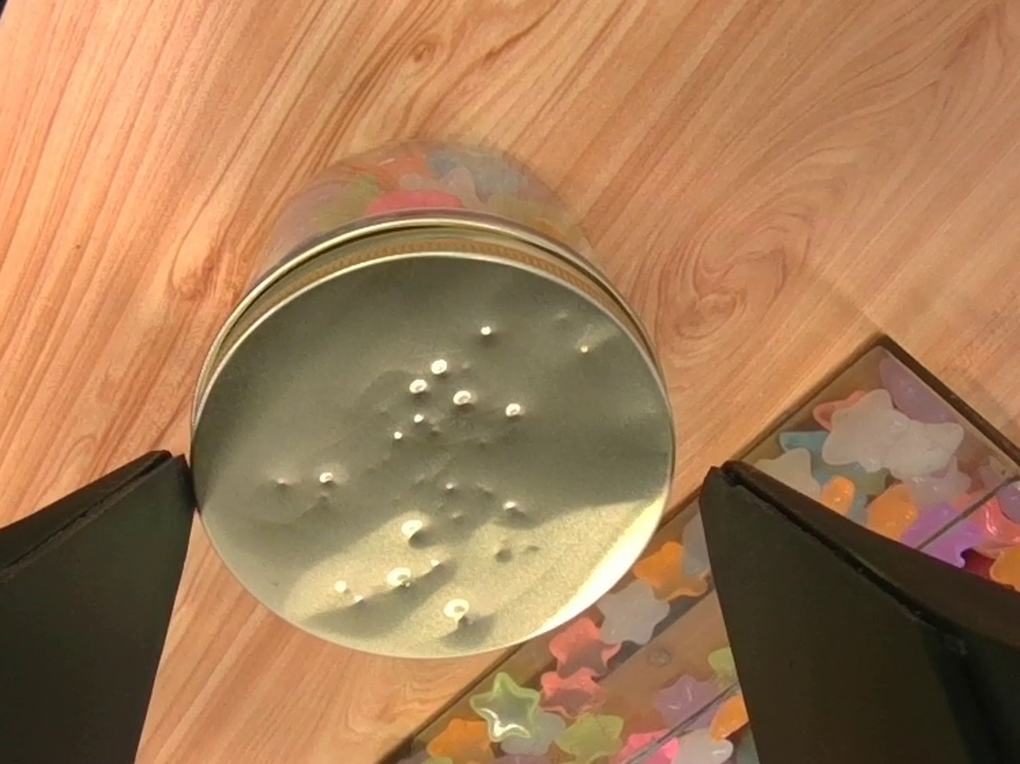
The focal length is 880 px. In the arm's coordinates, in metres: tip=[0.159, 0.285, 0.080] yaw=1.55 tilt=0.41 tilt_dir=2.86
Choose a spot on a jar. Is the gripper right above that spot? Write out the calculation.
Jar: at (429, 176)
Going straight down, the gripper lands at: (447, 477)
Offset right in the picture ≈ 0.002 m
Offset up in the picture ≈ 0.042 m
Picture right, in the arm's axes = (cos(yaw), sin(yaw)) = (cos(1.55), sin(1.55)) = (0.021, 1.000)
Picture up, in the arm's axes = (-sin(yaw), cos(yaw)) = (-1.000, 0.021)
Move = offset right · picture right + offset up · picture up = 0.002 · (0.021, 1.000) + 0.042 · (-1.000, 0.021) = (-0.042, 0.003) m
New position = tip + move = (0.159, 0.285) + (-0.042, 0.003) = (0.117, 0.288) m
Length of the move = √((-0.042)² + 0.003²) = 0.042 m
Lined up (within 0.02 m)? 0.042 ≥ 0.02, so no
